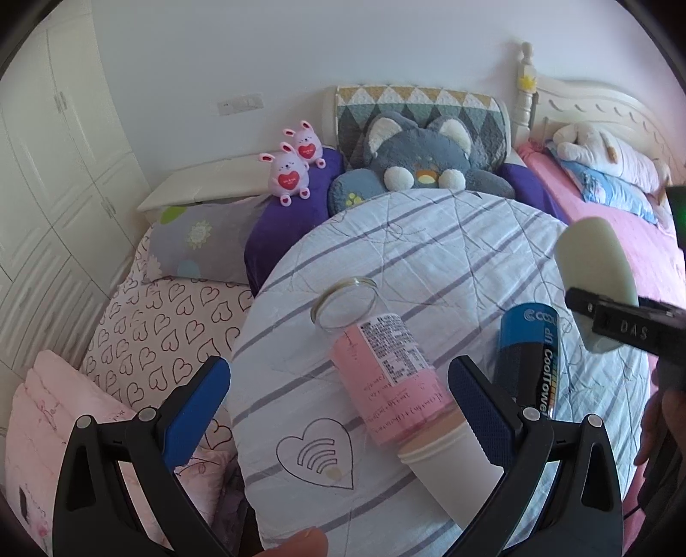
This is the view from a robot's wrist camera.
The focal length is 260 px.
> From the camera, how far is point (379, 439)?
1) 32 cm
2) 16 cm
2
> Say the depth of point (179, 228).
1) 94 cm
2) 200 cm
1
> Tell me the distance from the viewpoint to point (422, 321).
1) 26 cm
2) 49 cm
1
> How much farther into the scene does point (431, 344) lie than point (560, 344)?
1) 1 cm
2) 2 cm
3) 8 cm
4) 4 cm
3
